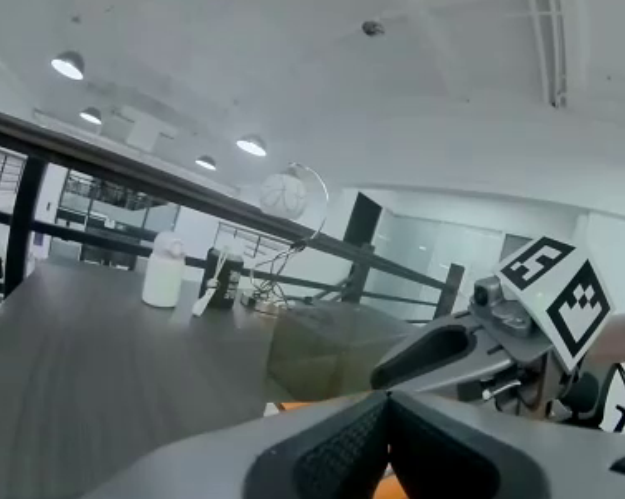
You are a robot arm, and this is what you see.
> Relative to point (209, 385), how far back does point (198, 151) sit in centimetres? Digits only.
542.5
> depth from camera for point (554, 411)
(Unit: centimetres) Digits only.
12.1
> What is the depth value of point (532, 406) in centimetres? Digits only.
11.7
> Camera distance of point (353, 37) in centimetres? Digits only.
257.3
